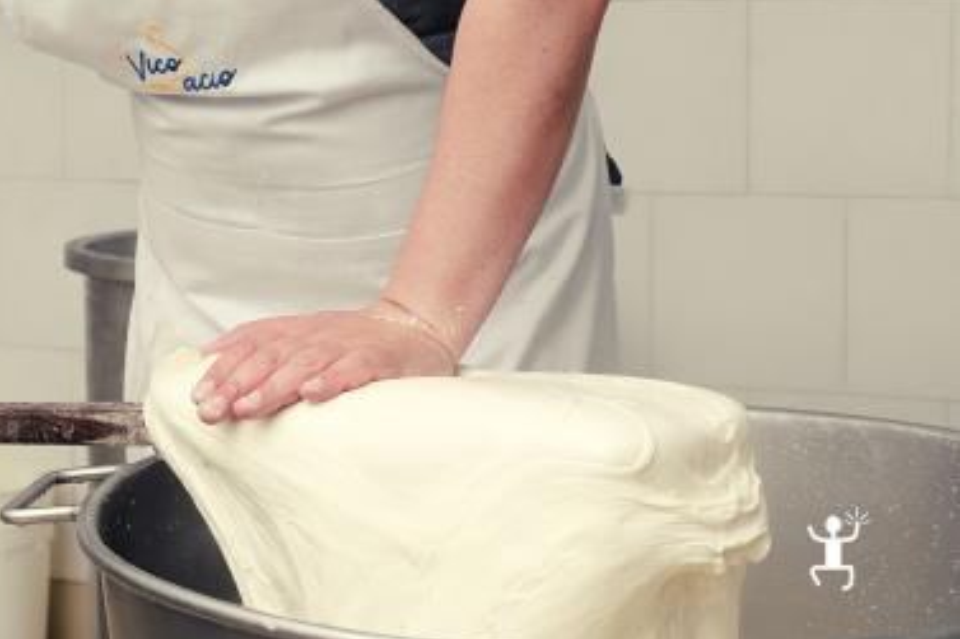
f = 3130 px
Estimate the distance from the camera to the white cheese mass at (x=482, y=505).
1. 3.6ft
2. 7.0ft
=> 2
